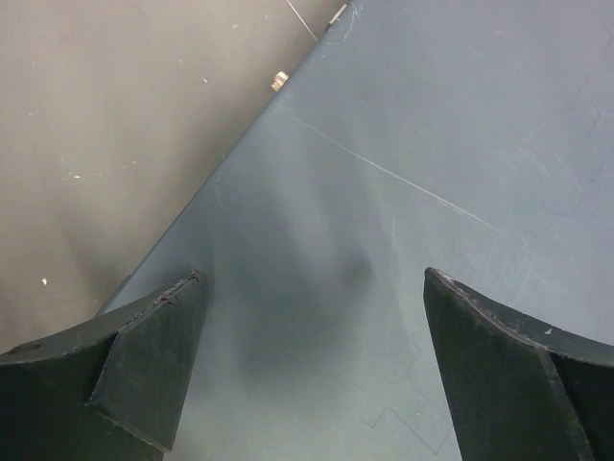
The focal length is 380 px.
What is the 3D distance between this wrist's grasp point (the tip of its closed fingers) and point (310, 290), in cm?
1.8

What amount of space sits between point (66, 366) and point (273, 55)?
7.39 inches

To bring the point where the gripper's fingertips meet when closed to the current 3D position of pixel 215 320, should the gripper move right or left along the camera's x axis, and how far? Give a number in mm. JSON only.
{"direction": "left", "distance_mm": 41}

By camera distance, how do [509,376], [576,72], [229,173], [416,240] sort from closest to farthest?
[509,376]
[229,173]
[416,240]
[576,72]

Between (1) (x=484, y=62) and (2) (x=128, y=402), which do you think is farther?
(1) (x=484, y=62)

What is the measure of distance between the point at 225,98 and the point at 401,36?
0.094 m

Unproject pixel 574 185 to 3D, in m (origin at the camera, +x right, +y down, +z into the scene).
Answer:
(0.147, -0.025, 0.208)

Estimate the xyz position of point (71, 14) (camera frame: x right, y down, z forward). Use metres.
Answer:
(-0.117, -0.105, 0.181)

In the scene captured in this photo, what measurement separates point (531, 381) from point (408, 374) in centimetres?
11.1

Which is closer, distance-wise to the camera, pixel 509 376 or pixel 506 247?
pixel 509 376

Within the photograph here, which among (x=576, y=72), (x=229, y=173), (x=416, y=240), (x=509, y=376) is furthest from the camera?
(x=576, y=72)

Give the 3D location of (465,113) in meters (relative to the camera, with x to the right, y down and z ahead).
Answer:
(0.078, -0.059, 0.189)

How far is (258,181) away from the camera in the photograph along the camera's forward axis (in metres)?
0.160

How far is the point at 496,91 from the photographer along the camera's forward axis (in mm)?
194

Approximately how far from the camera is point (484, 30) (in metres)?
0.192

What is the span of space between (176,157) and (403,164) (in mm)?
115

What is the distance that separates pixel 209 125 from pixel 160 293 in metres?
0.111

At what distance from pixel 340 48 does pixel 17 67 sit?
0.152 m

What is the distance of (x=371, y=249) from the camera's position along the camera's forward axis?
0.571ft

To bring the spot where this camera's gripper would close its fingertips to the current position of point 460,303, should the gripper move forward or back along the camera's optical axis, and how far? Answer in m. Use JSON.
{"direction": "back", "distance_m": 0.039}

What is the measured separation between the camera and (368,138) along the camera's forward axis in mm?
174

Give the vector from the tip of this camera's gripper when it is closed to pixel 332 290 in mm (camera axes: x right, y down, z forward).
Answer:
(8, 7, 19)

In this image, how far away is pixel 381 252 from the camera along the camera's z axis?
0.175 m

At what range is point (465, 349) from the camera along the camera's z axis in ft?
0.350

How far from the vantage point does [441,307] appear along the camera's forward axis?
128 mm

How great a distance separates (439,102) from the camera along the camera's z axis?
0.605 ft

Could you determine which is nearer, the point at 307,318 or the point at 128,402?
the point at 128,402
